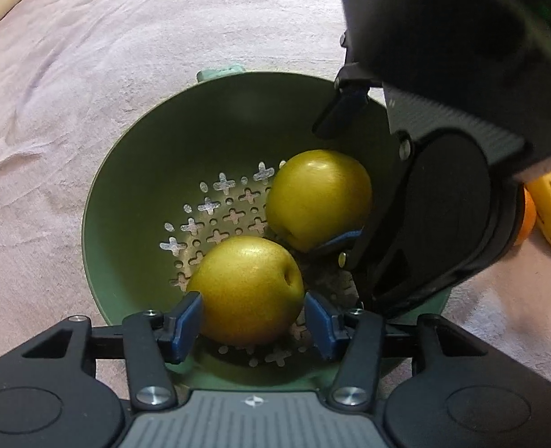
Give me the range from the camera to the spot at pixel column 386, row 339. About 9.7 centimetres.
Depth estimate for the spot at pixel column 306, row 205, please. About 19.1 centimetres.
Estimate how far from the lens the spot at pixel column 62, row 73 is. About 37.9 centimetres.
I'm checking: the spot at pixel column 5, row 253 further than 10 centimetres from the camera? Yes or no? Yes.
